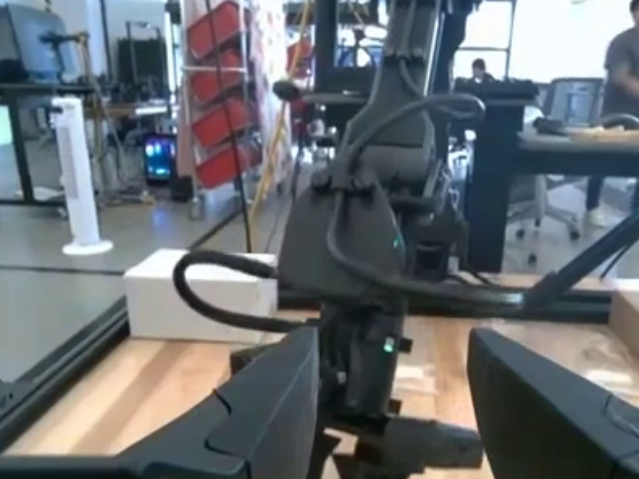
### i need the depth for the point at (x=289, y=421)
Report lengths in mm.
76 mm

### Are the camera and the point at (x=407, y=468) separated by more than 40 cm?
no

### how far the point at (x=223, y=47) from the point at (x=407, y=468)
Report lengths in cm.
361.2 cm

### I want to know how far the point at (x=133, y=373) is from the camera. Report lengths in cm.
55.2 cm

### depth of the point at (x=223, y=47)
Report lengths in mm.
3534 mm

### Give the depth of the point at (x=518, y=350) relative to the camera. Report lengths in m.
0.090 m

